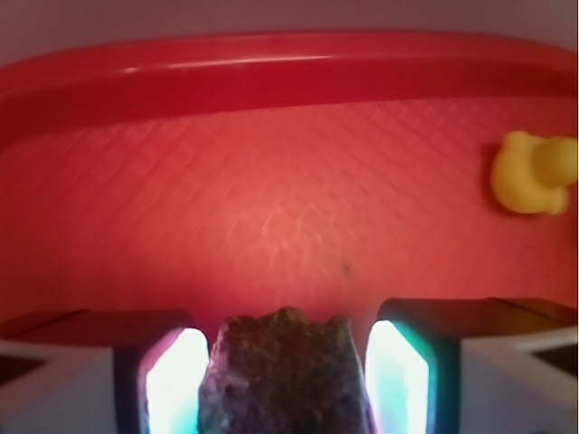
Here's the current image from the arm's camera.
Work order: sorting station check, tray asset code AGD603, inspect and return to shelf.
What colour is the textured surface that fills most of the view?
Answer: Red
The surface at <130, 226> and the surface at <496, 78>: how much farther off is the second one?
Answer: 2.1cm.
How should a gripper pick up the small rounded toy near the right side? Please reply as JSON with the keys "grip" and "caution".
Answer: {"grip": "close the jaws gently around the widest part of its body", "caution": "avoid hitting the raised side of the tray and don't squeeze hard in case it is soft"}
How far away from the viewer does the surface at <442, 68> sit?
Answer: 10.8cm.
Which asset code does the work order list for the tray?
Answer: The work order lists the tray's asset code as AGD603.
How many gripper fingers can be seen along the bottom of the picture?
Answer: Two
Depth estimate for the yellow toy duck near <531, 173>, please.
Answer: 10.3cm.
